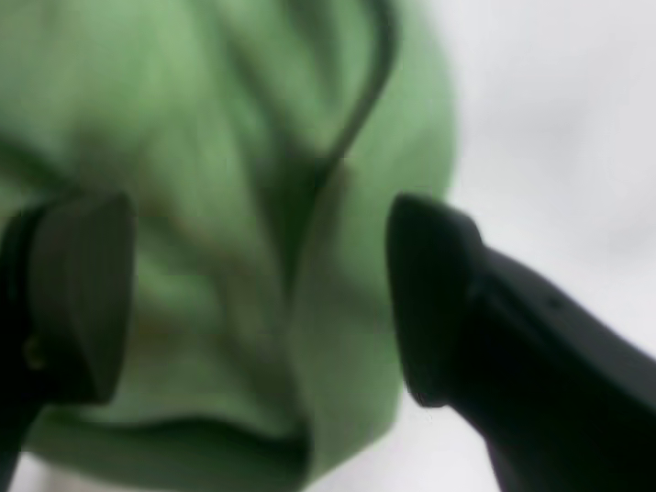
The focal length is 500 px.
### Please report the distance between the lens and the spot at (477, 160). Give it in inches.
The depth is 6.3 inches.

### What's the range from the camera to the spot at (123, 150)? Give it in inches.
Somewhere near 4.8 inches.

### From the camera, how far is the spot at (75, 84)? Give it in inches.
The spot at (75, 84) sits about 4.7 inches away.

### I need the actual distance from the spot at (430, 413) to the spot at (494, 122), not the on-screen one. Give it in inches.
Best guess: 3.7 inches.

